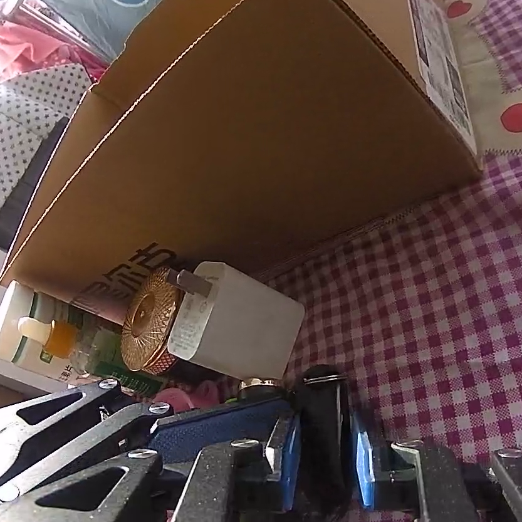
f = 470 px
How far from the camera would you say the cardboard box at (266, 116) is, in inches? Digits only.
5.8
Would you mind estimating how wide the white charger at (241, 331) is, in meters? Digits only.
0.052
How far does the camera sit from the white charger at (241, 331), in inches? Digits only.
7.4
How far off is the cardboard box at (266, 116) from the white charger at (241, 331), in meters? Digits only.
0.086
